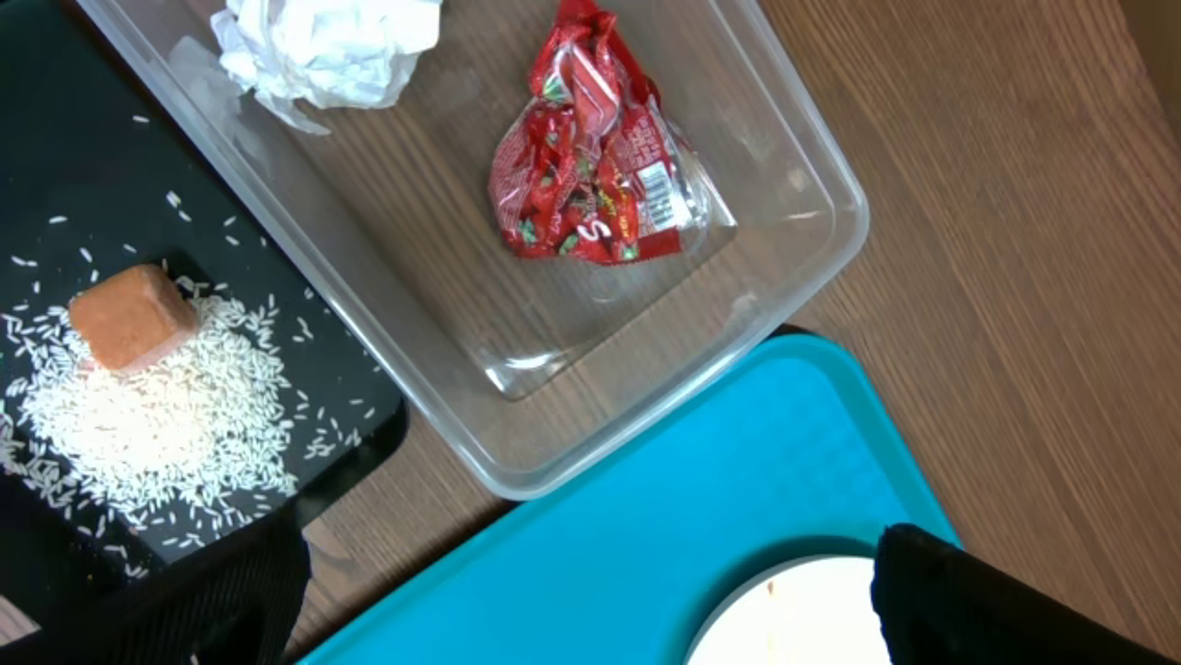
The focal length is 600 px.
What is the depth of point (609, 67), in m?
0.27
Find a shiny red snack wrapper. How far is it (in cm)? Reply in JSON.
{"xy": [587, 191], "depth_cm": 28.7}
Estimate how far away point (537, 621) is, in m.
0.34
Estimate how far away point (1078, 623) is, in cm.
6.3
